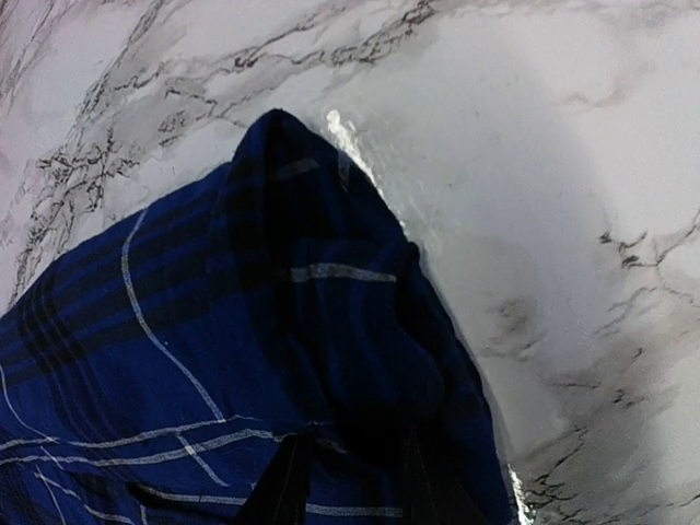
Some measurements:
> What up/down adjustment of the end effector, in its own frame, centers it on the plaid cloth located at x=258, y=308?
It's 4.0 cm up.
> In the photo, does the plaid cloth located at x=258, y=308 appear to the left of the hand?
Yes.
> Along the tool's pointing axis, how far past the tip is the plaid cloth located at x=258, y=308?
1.0 cm in the pointing direction.
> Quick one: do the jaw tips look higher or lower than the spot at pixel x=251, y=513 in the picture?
The jaw tips are higher in the picture.
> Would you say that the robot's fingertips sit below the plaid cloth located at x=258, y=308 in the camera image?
Yes.
